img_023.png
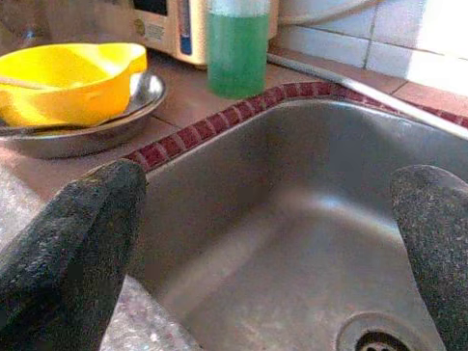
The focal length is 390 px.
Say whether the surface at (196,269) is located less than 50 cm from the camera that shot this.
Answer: yes
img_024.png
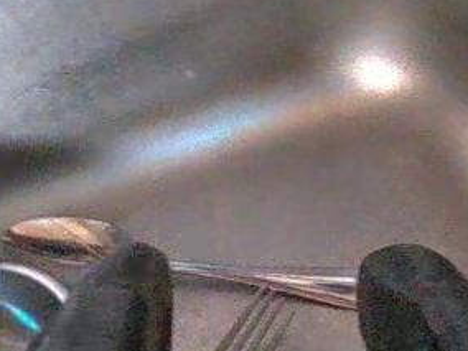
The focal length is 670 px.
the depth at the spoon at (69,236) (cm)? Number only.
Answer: 32.3
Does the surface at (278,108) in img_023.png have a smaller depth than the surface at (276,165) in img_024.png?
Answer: no
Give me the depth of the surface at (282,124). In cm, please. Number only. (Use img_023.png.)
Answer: 42.5
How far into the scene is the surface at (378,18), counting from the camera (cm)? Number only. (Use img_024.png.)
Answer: 27.9
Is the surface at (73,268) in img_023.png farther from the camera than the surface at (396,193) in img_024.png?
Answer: no
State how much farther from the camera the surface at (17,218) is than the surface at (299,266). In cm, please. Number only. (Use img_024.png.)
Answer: 4.7
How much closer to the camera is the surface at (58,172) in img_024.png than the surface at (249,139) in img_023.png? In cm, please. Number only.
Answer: 7.4
